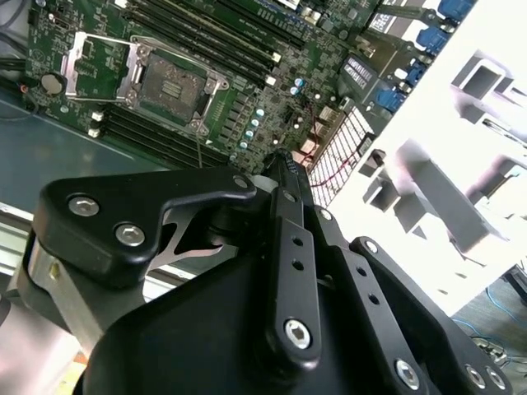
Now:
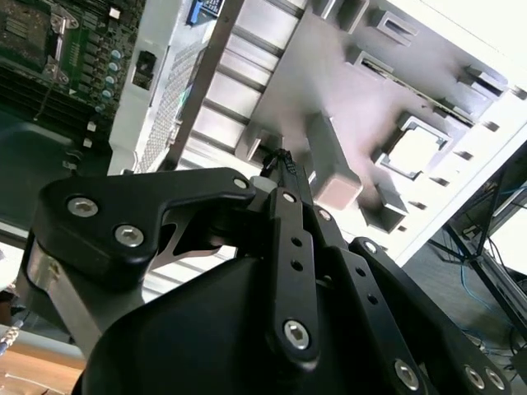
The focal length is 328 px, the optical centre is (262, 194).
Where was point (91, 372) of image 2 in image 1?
on the gripper
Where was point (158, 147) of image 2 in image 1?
hidden
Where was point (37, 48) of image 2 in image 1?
[186, 106]
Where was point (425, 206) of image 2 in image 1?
[509, 240]
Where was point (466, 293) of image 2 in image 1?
[490, 302]
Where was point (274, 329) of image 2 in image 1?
on the gripper
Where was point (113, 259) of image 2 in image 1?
on the gripper
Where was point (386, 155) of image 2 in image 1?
[486, 198]
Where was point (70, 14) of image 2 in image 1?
[222, 78]
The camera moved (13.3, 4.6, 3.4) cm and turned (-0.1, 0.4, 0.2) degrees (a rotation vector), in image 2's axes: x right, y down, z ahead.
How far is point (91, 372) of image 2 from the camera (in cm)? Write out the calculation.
Same point in image 1: it moves with the camera, so can't triangulate
Depth: about 5.3 cm
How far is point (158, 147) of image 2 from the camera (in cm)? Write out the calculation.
Same point in image 1: hidden, so can't triangulate
Depth: about 28.7 cm
